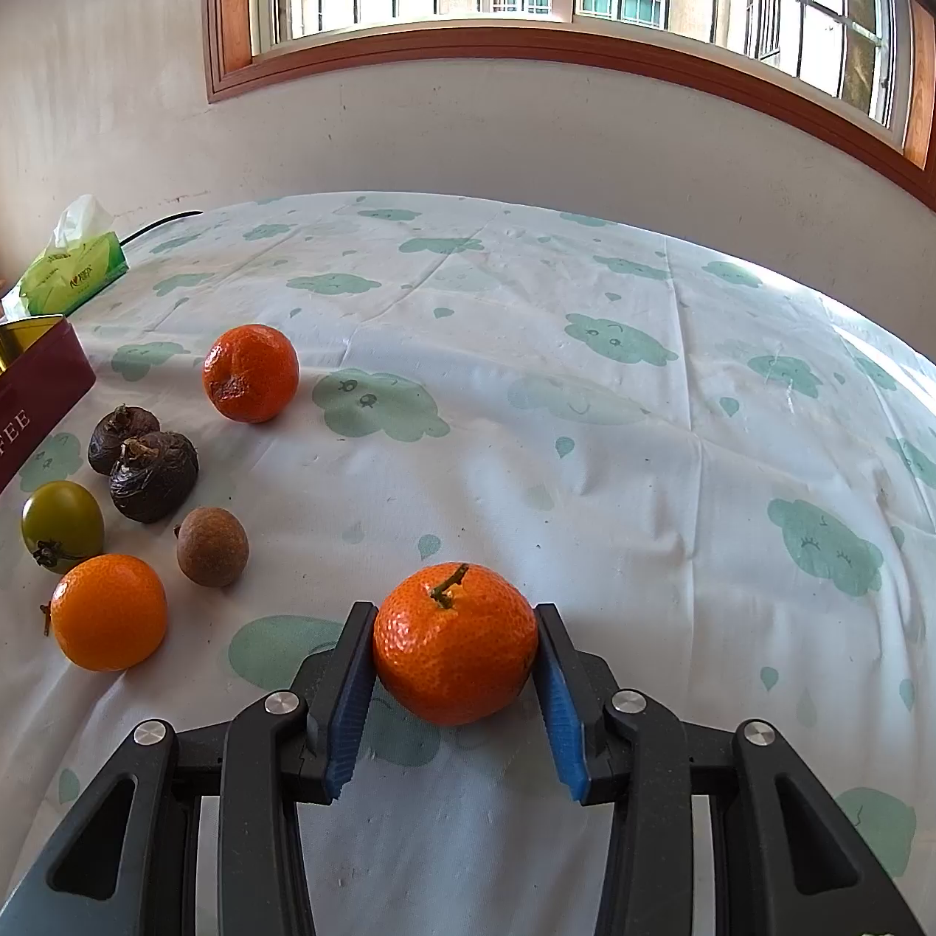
Query: Discarding the one that sits lower in the picture, which of the small orange at (x=453, y=631) or the dark wrinkled fruit at (x=154, y=474) is kept?
Result: the dark wrinkled fruit
Query: A person stands across from the camera looking straight at it. To that person, is the small orange at (x=453, y=631) on the right or left side of the tangerine at (x=109, y=611)?
Result: left
Query: To put the dark wrinkled fruit at (x=154, y=474) at the image centre by sliding the object itself, should it move right or left?
Result: right
Query: In the camera image, which way should you move to go from the dark wrinkled fruit at (x=154, y=474) toward the small orange at (x=453, y=631), right or left?
Result: right
Query: If something struck the tangerine at (x=109, y=611) on its right as seen in the photo, would the tangerine at (x=109, y=611) move toward the edge or the middle of the frame?
Result: the edge
Query: With only the camera's flash as light, would the small orange at (x=453, y=631) receive more flash light than the dark wrinkled fruit at (x=154, y=474)?
Result: yes
